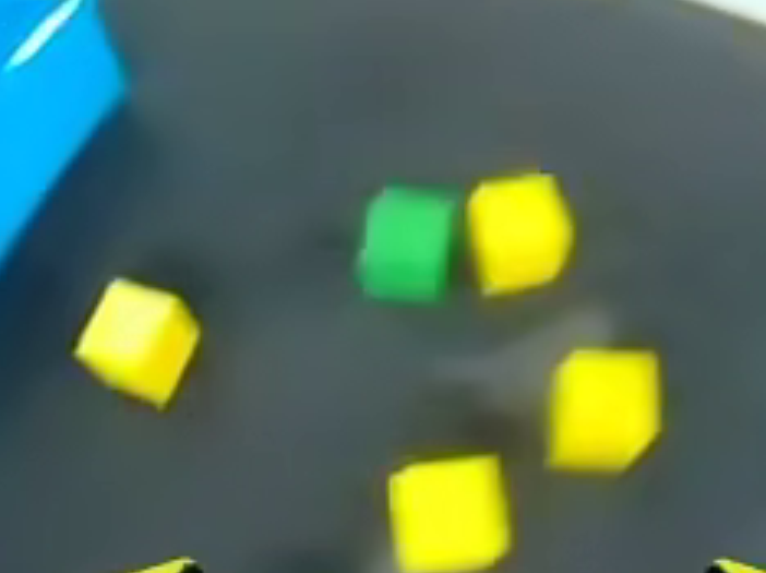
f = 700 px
grip width for the yellow cube	3.9 centimeters.
the yellow cube range from camera	25.0 centimeters.
